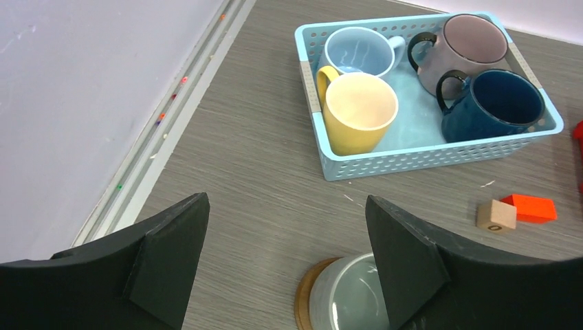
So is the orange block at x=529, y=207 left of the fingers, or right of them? Right
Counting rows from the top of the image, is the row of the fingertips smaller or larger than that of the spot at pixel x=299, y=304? Smaller
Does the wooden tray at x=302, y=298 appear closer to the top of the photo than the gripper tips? No
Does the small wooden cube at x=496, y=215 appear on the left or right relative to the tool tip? Right
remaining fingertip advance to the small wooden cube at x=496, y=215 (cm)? 9.9 centimeters
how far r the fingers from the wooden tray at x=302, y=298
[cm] 21.2 centimeters
